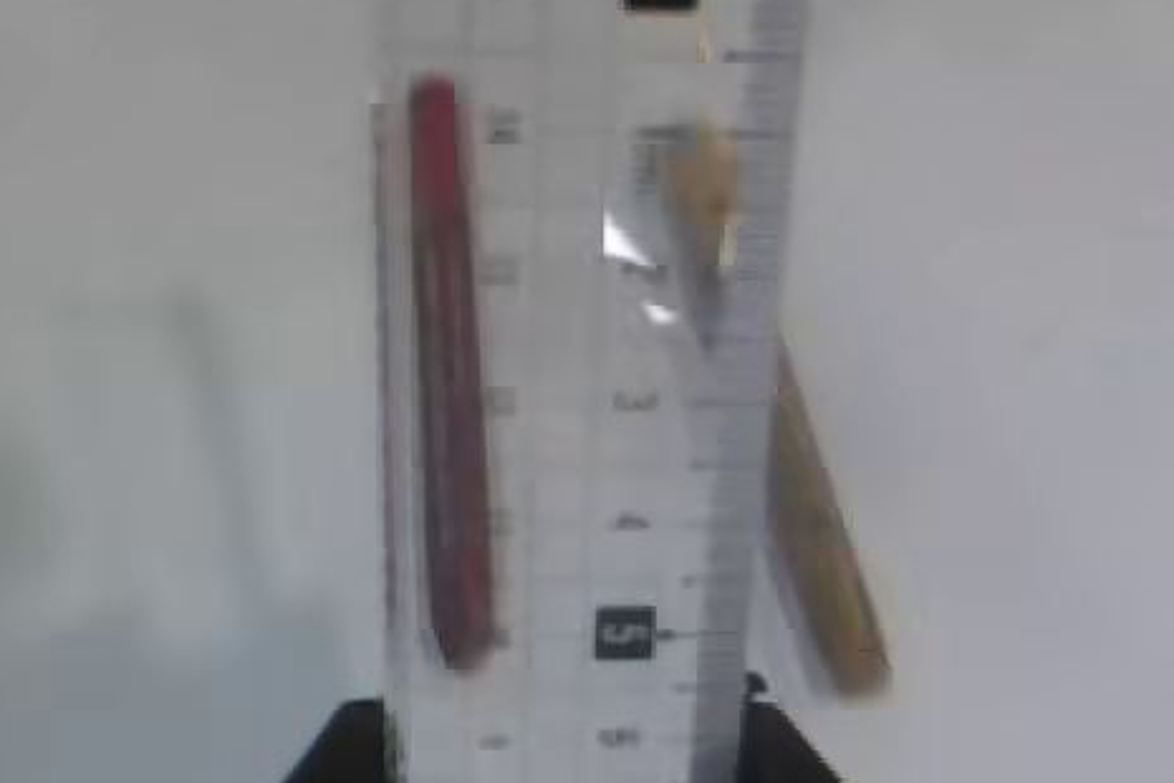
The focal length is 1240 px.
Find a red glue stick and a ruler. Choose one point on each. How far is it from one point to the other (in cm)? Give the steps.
Red glue stick: at (448, 407), depth ~ 10.4 cm
Ruler: at (587, 407), depth ~ 10.2 cm
Difference across the image ~ 1.2 cm
Depth difference = 10.4 - 10.2 = 0.2 cm
Straight-line distance = sqrt(difference across the image**2 + depth difference**2) = sqrt(1.2**2 + 0.2**2) = 1.2 cm
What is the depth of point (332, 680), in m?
0.256
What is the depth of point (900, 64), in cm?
29.9
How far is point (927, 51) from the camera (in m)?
0.300
